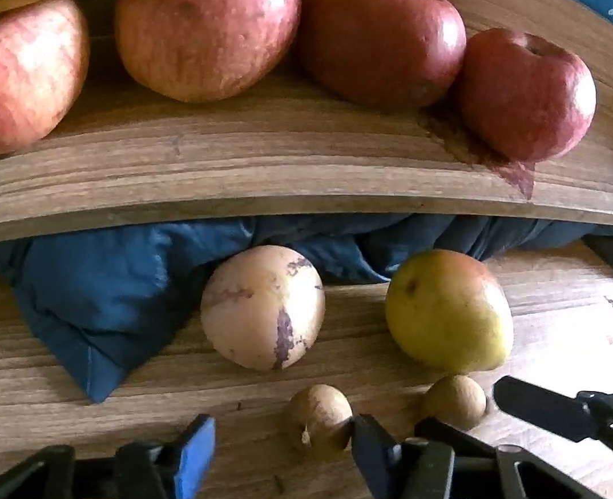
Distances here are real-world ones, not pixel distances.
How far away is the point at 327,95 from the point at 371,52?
3.2 cm

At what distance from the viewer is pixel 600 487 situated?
174 mm

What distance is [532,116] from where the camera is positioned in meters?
0.148

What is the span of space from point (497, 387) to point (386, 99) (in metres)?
0.138

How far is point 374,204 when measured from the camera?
15.5 cm

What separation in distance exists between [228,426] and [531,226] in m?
0.182

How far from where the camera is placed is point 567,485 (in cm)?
6.6

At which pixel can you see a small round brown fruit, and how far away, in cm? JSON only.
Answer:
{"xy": [320, 426], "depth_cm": 14.2}

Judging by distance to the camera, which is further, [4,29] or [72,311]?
[72,311]

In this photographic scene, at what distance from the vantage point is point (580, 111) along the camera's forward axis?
0.475 feet

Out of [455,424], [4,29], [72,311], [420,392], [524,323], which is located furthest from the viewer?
[524,323]

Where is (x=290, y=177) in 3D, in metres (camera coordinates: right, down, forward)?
(-0.005, -0.025, 0.143)

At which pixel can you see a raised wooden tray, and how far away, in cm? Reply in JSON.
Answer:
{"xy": [257, 182], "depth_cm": 13.9}

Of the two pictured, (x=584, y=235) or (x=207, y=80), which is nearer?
(x=207, y=80)

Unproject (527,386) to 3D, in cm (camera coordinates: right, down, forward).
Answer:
(10.2, 5.8, 16.7)

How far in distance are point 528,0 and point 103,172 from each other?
231mm

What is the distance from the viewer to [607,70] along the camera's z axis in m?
0.228

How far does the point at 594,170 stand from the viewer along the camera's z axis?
0.206m

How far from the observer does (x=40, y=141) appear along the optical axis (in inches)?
5.11
